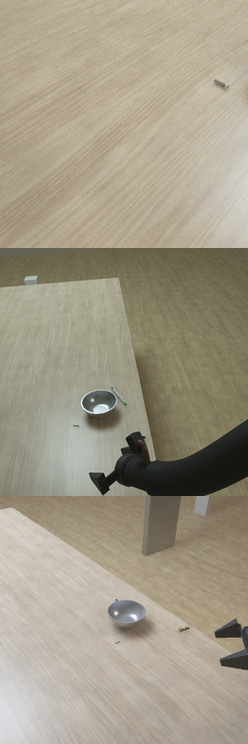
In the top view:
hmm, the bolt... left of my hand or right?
right

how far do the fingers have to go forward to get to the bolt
10.7 in

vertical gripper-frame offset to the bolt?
up by 0.5 in

